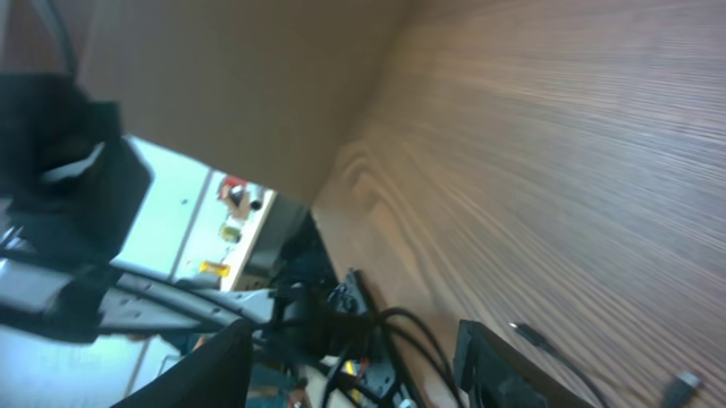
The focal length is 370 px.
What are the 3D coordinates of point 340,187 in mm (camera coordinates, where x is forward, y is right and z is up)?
(868, -43, 37)

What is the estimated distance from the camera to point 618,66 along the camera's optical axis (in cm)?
34.2

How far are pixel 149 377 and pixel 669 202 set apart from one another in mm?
3420

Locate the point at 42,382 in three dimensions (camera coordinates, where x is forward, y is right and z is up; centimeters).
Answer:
(255.1, -221.5, -125.4)

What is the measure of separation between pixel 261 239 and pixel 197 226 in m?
0.408

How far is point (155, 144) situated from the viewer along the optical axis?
2.937 feet

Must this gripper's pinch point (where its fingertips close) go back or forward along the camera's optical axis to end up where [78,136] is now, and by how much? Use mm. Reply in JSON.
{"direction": "forward", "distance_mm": 123}

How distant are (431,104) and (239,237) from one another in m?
1.922

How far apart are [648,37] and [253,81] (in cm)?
76.3

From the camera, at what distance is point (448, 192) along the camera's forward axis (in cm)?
50.8

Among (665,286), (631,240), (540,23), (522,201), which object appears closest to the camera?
(665,286)

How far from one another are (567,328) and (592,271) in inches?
2.04

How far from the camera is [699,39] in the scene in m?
0.290

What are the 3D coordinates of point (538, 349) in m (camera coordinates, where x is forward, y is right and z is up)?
(0.322, 0.158, -0.129)

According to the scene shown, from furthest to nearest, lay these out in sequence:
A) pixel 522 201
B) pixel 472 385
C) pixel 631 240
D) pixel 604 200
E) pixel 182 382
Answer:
1. pixel 522 201
2. pixel 604 200
3. pixel 631 240
4. pixel 472 385
5. pixel 182 382

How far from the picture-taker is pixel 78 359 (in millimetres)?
2594

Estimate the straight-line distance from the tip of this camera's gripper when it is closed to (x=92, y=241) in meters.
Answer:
0.234

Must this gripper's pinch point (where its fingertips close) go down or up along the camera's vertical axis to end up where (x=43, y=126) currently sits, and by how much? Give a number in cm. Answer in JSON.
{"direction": "up", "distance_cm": 7.7}

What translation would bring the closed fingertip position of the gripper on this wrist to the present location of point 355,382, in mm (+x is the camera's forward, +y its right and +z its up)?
(390, -5, -202)

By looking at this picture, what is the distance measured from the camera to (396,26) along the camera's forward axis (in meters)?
0.885

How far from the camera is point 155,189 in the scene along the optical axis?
222.1cm

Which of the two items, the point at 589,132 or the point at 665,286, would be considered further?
the point at 589,132

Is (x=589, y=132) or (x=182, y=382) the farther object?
(x=589, y=132)

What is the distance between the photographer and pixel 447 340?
42.0cm

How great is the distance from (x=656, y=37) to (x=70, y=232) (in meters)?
0.483

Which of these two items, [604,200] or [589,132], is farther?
[589,132]

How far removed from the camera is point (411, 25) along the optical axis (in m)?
0.820
